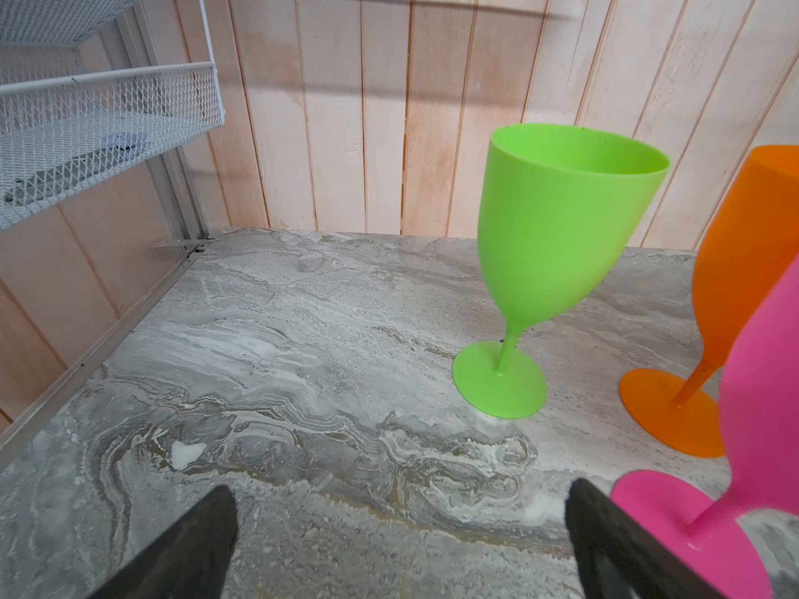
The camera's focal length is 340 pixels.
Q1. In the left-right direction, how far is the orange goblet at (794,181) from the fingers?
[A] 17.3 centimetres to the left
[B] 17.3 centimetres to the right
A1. B

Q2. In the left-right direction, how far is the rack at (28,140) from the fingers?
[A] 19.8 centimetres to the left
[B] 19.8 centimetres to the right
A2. A

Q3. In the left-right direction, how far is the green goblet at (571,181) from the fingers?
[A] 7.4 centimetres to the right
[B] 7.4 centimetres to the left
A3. A

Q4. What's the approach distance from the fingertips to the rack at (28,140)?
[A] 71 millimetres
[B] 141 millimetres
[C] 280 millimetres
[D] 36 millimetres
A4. B

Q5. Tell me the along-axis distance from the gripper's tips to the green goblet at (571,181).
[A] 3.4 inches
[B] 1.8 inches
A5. A

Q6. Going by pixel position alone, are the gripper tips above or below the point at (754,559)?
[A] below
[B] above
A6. B

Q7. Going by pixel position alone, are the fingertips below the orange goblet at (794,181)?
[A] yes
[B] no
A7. A

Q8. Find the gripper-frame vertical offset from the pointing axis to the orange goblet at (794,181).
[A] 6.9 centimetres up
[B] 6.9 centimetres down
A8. A

